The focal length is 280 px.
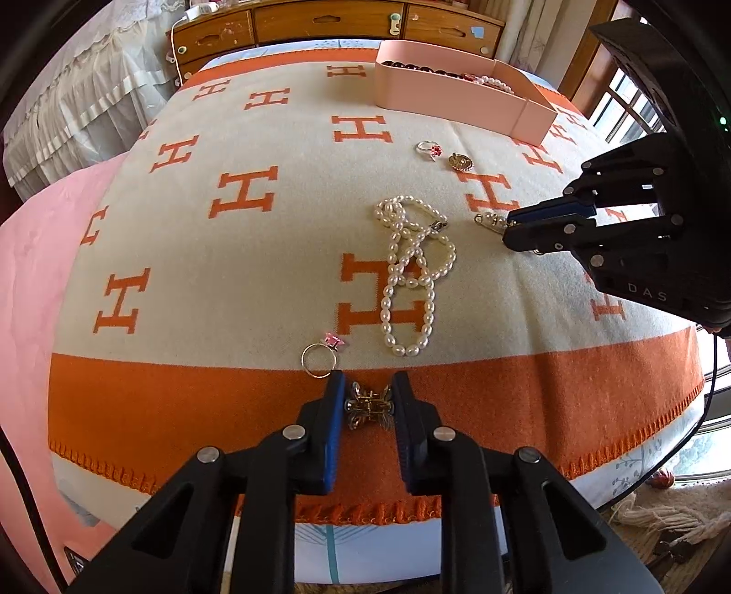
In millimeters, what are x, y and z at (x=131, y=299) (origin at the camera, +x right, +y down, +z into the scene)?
(-151, -6, 136)

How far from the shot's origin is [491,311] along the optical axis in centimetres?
14.4

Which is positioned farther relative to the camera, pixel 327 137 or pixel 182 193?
pixel 327 137

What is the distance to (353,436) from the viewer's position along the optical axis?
0.390 ft

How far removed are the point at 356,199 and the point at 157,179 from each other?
0.586ft

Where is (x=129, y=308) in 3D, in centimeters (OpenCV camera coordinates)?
(-15.0, -0.1, 13.4)

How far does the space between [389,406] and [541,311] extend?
0.107 meters

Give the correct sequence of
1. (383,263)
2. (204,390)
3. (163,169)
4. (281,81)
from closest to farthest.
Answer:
(204,390) < (383,263) < (163,169) < (281,81)

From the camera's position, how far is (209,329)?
0.133m

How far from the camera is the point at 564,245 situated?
11.8 centimetres

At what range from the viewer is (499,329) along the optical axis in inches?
5.54

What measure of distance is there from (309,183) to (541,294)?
16.5 cm

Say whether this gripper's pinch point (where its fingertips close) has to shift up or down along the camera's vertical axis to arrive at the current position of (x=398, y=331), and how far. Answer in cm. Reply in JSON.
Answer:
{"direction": "up", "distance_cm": 2.4}

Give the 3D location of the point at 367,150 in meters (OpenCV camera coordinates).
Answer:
(0.002, -0.119, 0.186)

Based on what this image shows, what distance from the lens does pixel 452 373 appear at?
0.431ft

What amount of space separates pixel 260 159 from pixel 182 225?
0.076 metres

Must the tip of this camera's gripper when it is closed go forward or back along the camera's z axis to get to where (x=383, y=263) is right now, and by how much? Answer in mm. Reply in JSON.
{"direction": "forward", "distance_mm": 21}

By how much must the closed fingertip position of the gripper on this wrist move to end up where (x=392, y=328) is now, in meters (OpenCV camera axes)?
(0.015, -0.025, 0.008)

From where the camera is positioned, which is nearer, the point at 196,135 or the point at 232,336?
the point at 232,336

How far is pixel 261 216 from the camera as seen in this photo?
0.525 ft

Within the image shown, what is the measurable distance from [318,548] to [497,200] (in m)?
0.239

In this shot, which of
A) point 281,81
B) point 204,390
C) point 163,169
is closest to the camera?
point 204,390

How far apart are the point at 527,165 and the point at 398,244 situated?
0.163 meters

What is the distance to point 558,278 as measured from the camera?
0.155 meters

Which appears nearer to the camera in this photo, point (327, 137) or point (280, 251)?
point (280, 251)

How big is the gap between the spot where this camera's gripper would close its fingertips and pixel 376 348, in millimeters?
18

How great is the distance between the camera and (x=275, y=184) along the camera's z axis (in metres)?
0.170
